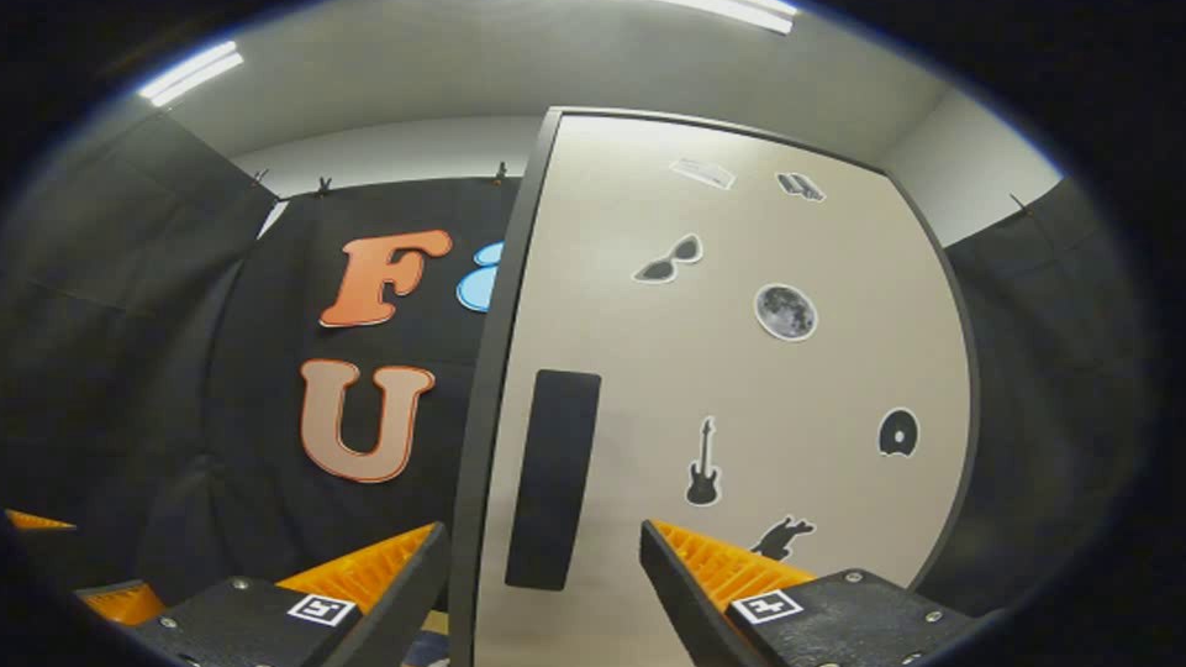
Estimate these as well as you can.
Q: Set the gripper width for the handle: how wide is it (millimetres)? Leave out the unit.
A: 32
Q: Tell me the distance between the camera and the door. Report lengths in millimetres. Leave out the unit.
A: 204
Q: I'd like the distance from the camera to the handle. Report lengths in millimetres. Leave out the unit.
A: 184
